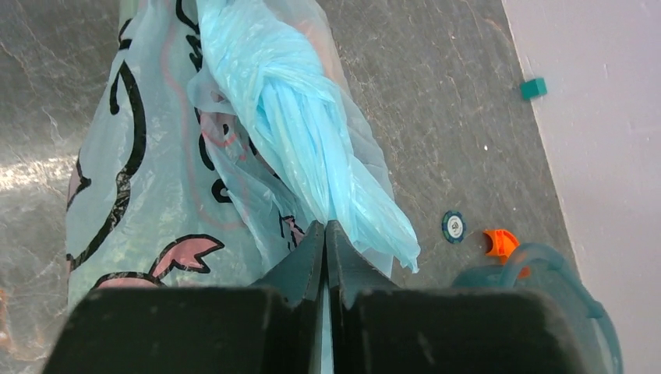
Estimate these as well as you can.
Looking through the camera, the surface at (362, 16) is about 37.7 cm away.
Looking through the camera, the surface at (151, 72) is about 15.5 cm away.
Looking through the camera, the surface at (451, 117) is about 43.2 cm away.
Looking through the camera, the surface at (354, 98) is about 35.5 cm away.
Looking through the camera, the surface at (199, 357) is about 3.0 cm away.
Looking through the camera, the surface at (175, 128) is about 15.1 cm away.
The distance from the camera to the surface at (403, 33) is 40.8 cm.
